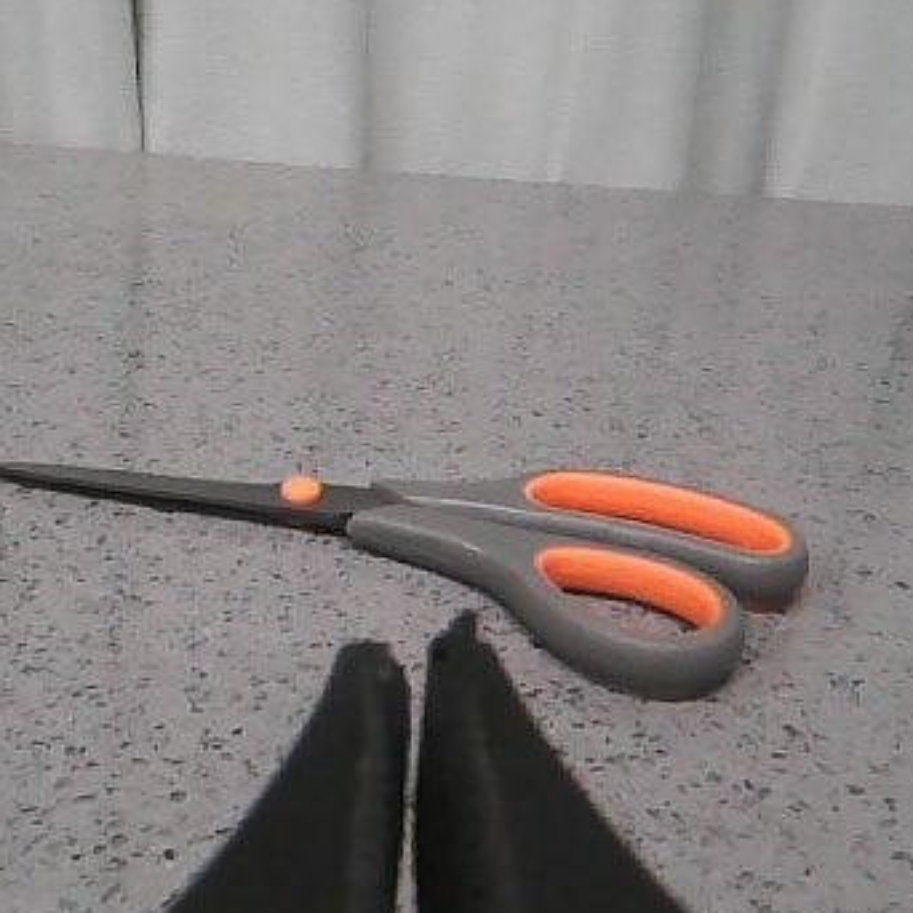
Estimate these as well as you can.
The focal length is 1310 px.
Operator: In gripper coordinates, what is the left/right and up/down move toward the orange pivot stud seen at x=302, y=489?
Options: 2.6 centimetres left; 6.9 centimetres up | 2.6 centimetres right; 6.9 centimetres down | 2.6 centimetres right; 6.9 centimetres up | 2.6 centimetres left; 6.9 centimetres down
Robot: 2.6 centimetres left; 6.9 centimetres down
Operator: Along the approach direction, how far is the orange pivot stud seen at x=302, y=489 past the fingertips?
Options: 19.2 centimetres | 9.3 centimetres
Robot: 19.2 centimetres
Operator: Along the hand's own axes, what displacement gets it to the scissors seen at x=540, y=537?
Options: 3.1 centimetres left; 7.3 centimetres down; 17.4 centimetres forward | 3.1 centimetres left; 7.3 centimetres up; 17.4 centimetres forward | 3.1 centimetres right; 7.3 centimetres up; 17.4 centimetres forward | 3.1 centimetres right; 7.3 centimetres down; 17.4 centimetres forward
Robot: 3.1 centimetres right; 7.3 centimetres down; 17.4 centimetres forward
